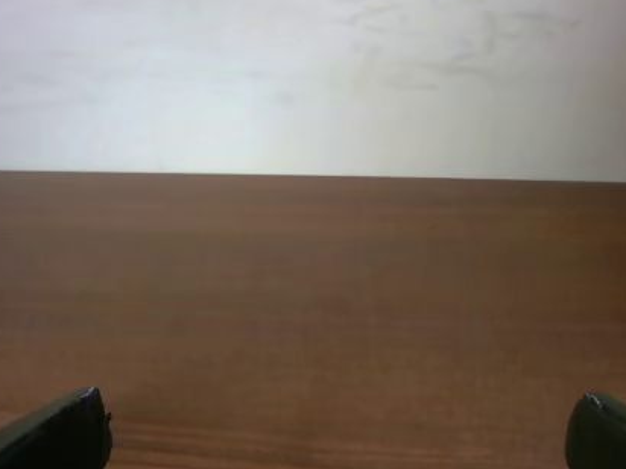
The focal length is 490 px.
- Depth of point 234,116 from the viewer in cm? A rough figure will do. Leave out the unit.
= 60
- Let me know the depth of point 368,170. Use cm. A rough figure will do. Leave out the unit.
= 62
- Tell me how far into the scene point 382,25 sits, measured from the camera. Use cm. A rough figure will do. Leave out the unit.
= 54
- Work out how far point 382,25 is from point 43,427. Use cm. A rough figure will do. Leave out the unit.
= 54
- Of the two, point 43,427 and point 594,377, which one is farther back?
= point 594,377
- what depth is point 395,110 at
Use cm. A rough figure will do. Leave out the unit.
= 58
